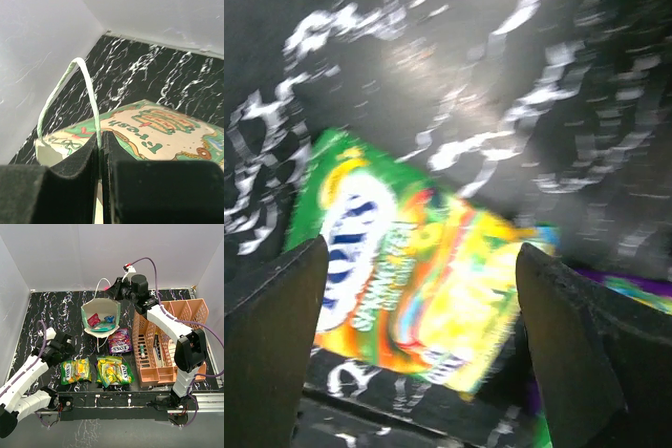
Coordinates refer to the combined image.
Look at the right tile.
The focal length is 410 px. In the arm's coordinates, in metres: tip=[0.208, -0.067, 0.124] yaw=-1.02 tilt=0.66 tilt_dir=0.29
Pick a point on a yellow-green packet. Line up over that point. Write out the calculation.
Yellow-green packet: at (411, 280)
Spot straight below the gripper: (392, 196)
Error right in the image ≈ 0.008 m
Error up in the image ≈ -0.048 m
Image right, in the arm's axes = (cos(yaw), sin(yaw)) = (cos(-1.02), sin(-1.02)) = (0.523, -0.852)
Image up, in the arm's axes = (-sin(yaw), cos(yaw)) = (0.852, 0.523)
Move = error right × image right + error up × image up = 0.008 × (0.523, -0.852) + (-0.048) × (0.852, 0.523) = (-0.037, -0.032) m
Goal = tip + move = (0.208, -0.067) + (-0.037, -0.032) = (0.171, -0.099) m
Distance to move = √((-0.037)² + (-0.032)²) = 0.049 m
Lined up to begin with (within 0.02 m)? 0.049 ≥ 0.02, so no
